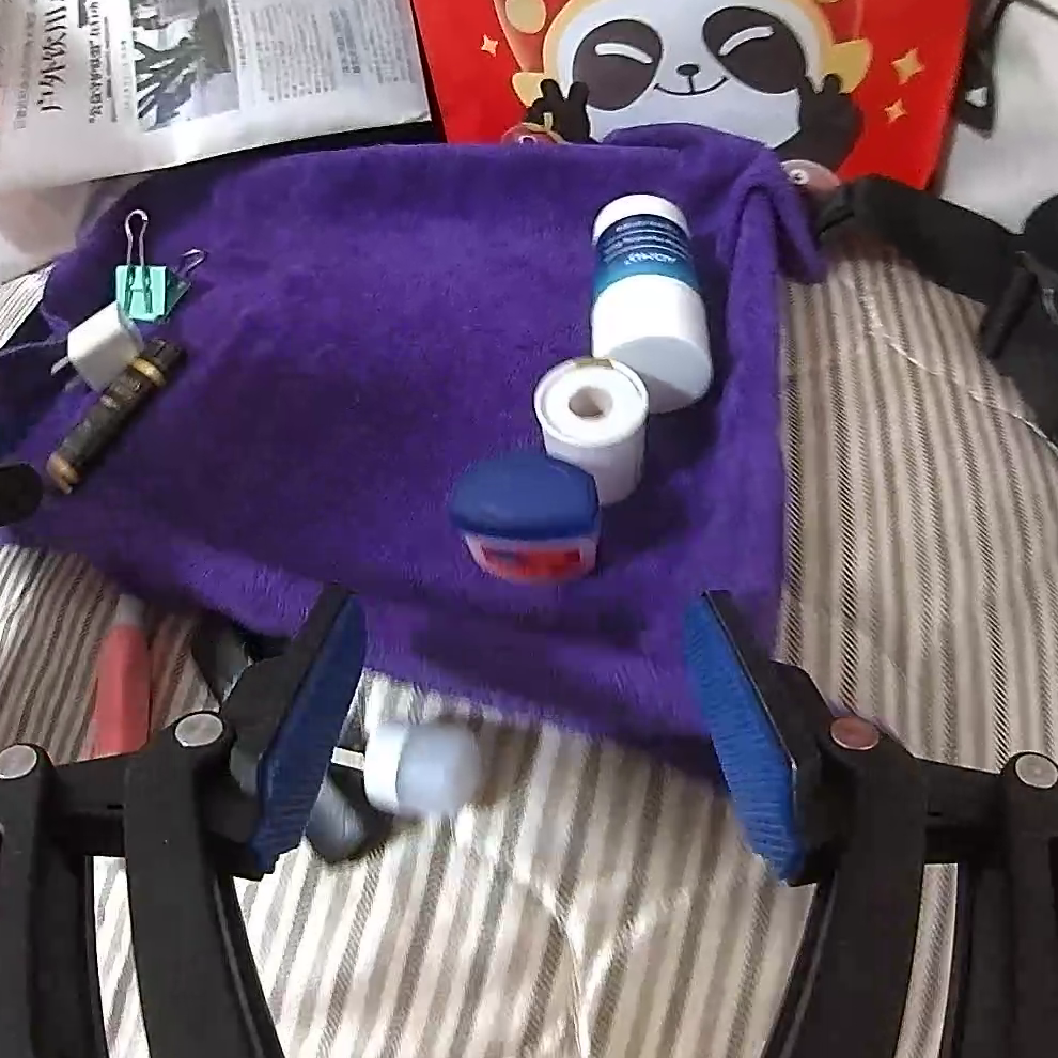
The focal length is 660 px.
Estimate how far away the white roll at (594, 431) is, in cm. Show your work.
Real span ≈ 2.6 cm
Edges: (542, 431), (643, 431)
Span in the image = 643 − 542 = 101 px
Distance = focal length × real span ÷ span in the image = 660 × 2.6 ÷ 101 = 17.0 cm
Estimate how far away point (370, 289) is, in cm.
26.4
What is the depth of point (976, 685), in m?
0.140
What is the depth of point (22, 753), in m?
0.061
